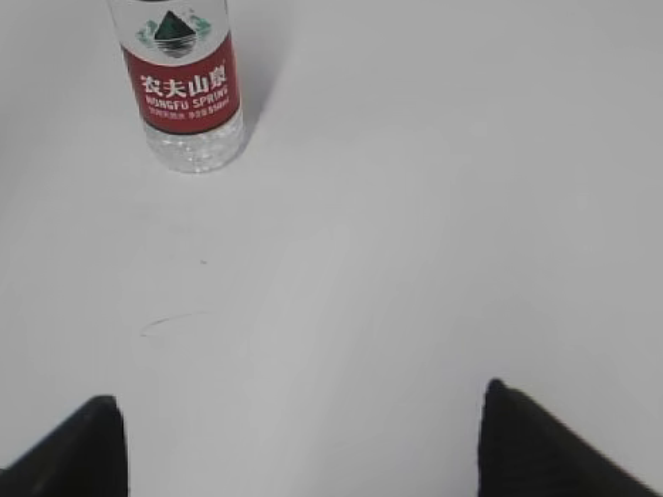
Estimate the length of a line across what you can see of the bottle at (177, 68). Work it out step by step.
True size ≈ 6.1 cm
Endpoints: (129, 76), (236, 59)
Apparent size = √((236 − 129)² + (76 − 59)²) = 108 px
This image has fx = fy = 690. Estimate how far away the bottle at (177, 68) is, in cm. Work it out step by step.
Distance from the camera = focal length × true size / apparent size = 690 × 6.1 / 108 = 39.0 cm
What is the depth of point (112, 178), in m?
0.451
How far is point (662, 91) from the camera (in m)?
0.487
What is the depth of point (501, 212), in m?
0.428
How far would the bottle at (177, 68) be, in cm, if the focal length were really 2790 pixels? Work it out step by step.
Distance from the camera = focal length × true size / apparent size = 2790 × 6.1 / 108 = 157.6 cm
